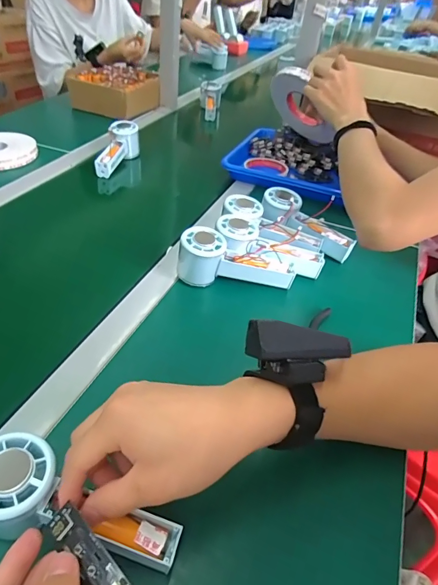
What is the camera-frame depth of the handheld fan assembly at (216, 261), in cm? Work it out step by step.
Opposite edges: (176, 270), (294, 273)
True size across the line of sight ≈ 15.4 cm
Apparent size = √((294 - 176)² + (273 - 270)²) = 118 px
Focal length ≈ 390 px
Distance = focal length · true size / apparent size = 390 · 15.4 / 118 = 50.9 cm
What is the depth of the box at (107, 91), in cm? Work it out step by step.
Opposite edges: (67, 91), (159, 91)
True size across the line of sight ≈ 24.3 cm
Apparent size = 159 - 67 = 92 px
Distance = focal length · true size / apparent size = 390 · 24.3 / 92 = 103.0 cm
